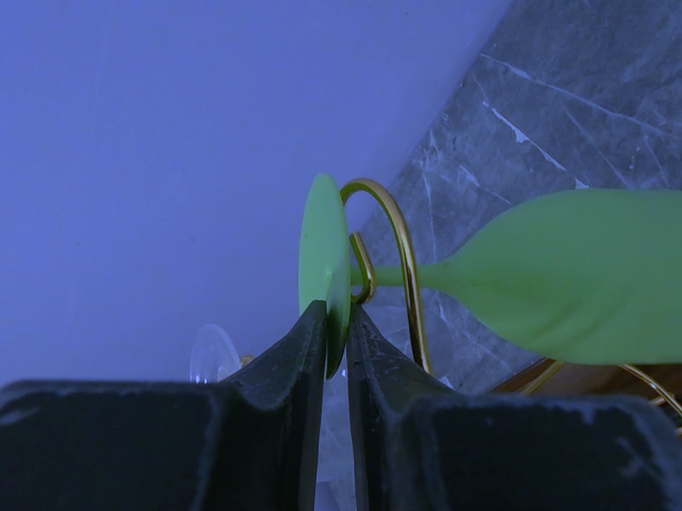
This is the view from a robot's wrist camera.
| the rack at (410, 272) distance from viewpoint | 0.13 m. |
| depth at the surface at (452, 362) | 0.43 m. |
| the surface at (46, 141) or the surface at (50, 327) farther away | The surface at (50, 327). |
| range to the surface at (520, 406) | 0.03 m. |
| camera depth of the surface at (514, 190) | 0.37 m. |
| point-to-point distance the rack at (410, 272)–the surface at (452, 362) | 0.33 m. |
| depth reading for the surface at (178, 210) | 0.38 m. |
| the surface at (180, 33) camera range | 0.27 m. |
